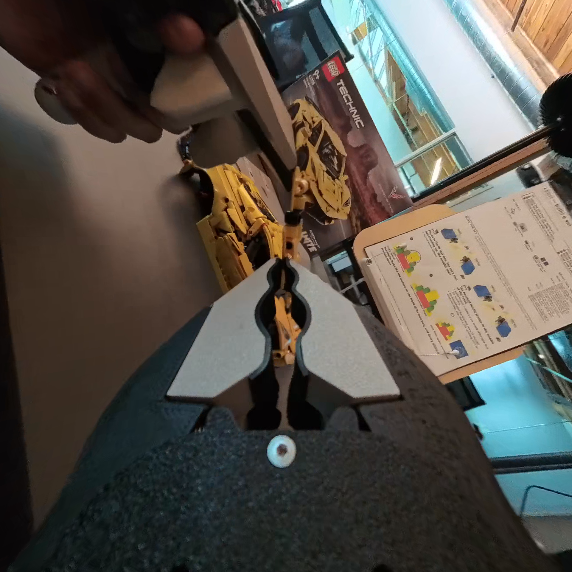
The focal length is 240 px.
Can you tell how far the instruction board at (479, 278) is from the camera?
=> 48.5 cm
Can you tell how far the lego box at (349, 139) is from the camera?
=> 53.8 cm
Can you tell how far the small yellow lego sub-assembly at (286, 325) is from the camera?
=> 25.9 cm
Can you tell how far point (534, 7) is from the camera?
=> 281.8 cm
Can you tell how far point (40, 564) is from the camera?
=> 3.9 cm
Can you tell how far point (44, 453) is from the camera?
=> 10.8 cm
